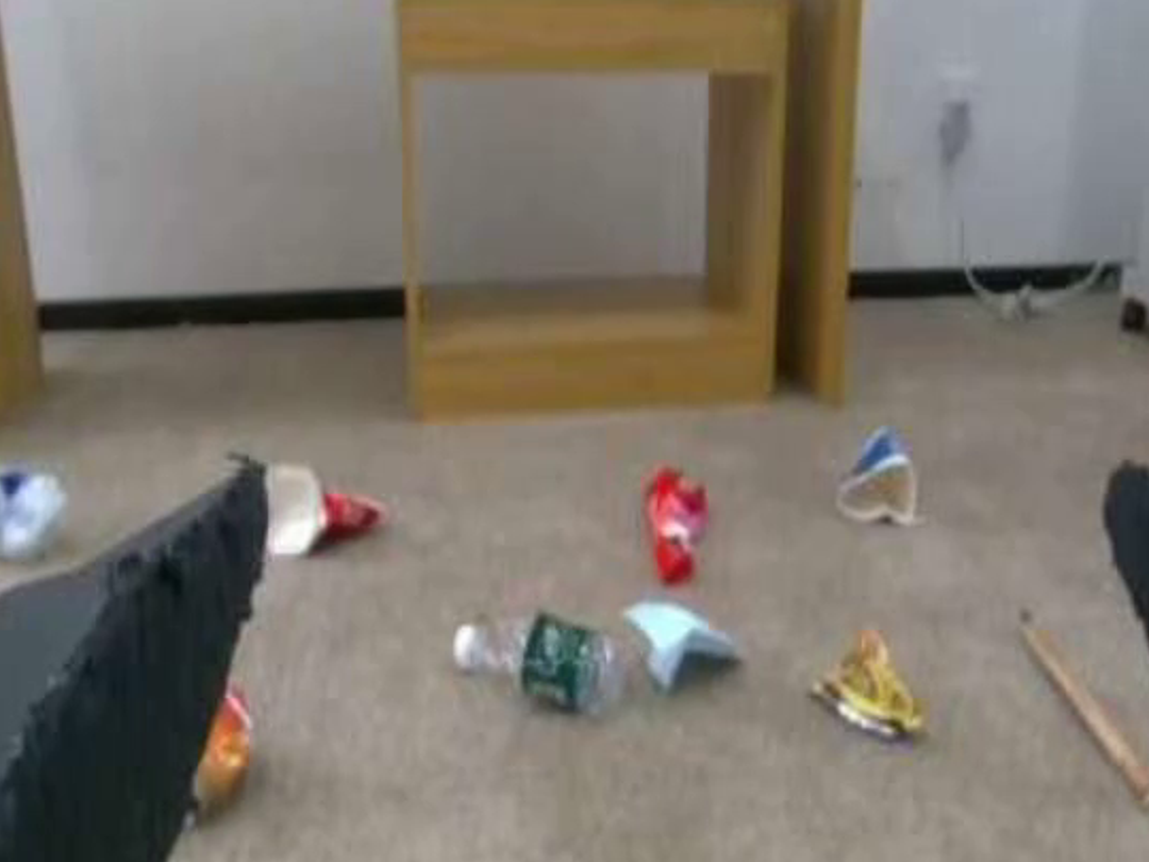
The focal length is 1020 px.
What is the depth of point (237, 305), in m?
2.103
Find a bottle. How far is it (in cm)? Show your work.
Pixel: (560, 662)
Edges: (460, 628), (624, 687)
Apparent span = √((624 − 460)² + (687 − 628)²) = 174 px
Real span ≈ 16.6 cm
Depth = focal length × real span ÷ apparent span = 1020 × 16.6 ÷ 174 = 97.3 cm
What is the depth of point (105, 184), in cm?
201.5
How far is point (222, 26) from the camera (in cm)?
199.2
